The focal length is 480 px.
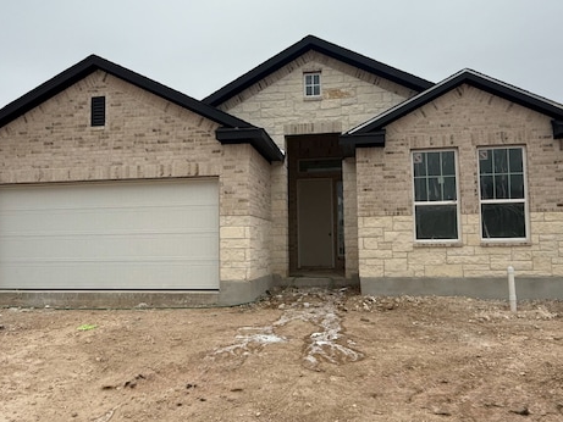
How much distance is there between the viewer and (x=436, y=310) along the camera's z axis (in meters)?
8.87

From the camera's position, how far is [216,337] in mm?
7070

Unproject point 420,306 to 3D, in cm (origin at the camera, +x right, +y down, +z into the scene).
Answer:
(261, 180, 908)

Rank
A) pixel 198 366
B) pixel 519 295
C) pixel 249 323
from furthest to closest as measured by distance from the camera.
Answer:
pixel 519 295 → pixel 249 323 → pixel 198 366

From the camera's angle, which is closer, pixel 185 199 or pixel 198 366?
pixel 198 366

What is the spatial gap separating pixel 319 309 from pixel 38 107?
24.5 feet

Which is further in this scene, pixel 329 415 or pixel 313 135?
pixel 313 135

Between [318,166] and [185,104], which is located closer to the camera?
[185,104]

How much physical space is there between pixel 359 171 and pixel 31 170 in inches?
282

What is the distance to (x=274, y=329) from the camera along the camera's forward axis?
7.49m

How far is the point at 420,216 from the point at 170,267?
17.6ft

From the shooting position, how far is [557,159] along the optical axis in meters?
9.63

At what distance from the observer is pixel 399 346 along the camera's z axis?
654cm

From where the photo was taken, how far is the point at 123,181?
1016 centimetres

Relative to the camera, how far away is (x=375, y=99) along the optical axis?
12574 mm

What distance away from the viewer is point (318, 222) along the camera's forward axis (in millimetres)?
15086

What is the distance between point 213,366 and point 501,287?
646 centimetres

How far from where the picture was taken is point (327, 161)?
1488 centimetres

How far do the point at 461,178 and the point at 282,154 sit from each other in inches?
174

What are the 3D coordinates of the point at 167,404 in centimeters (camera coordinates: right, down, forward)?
(-111, 188, 465)

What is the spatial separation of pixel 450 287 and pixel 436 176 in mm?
2297

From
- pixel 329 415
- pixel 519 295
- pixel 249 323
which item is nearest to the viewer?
pixel 329 415

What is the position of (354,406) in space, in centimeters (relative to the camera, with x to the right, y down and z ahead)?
(68, 181, 447)
